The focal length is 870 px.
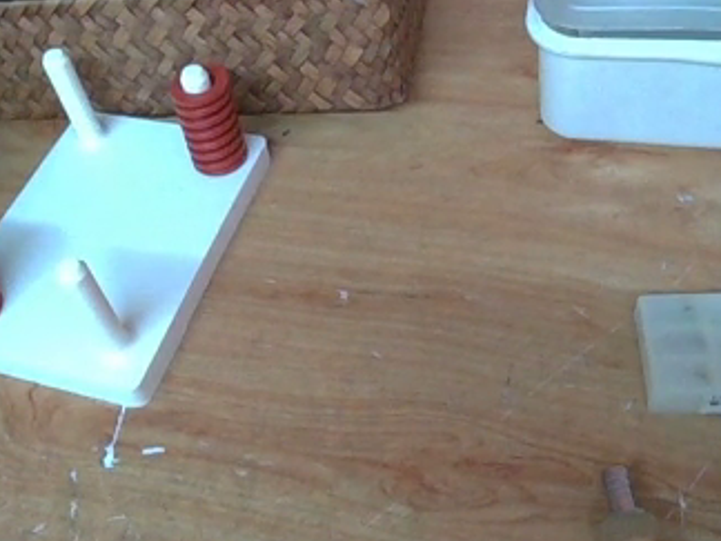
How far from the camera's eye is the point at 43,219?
444mm

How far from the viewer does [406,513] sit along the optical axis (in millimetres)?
347

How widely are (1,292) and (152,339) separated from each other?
8.7cm

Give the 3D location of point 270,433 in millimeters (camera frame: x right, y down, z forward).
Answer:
(-39, 69, 374)

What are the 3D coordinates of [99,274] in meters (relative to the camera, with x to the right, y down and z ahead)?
(-0.127, 0.002, 0.418)

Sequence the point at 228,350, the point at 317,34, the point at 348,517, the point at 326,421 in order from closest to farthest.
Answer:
the point at 348,517 < the point at 326,421 < the point at 228,350 < the point at 317,34

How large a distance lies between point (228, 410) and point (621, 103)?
23.7 centimetres

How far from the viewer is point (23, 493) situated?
1.210ft

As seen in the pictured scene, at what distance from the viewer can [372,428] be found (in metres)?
0.37

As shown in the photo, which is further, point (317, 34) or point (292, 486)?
point (317, 34)

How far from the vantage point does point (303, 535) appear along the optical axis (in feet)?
1.13

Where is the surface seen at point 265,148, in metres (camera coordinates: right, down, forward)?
(-0.051, -0.066, 0.461)

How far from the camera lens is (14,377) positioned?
40.4 centimetres

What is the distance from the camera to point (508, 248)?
41.9cm

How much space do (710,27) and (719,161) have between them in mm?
86

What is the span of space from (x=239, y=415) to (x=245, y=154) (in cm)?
14.2

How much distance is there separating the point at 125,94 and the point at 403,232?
180 millimetres

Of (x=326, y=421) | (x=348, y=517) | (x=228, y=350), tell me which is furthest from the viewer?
(x=228, y=350)

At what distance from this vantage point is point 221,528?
1.151 feet

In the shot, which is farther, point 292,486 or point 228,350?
point 228,350

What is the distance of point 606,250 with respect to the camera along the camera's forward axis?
0.41 metres

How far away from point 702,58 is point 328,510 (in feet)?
0.84

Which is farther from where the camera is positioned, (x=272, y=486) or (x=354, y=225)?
(x=354, y=225)
